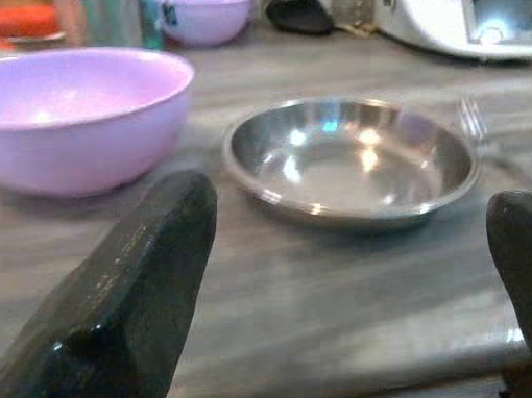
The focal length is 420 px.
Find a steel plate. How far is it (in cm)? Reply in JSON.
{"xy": [349, 160], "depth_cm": 29.8}
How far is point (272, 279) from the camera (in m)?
0.20
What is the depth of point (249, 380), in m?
0.16
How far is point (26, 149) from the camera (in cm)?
20.3
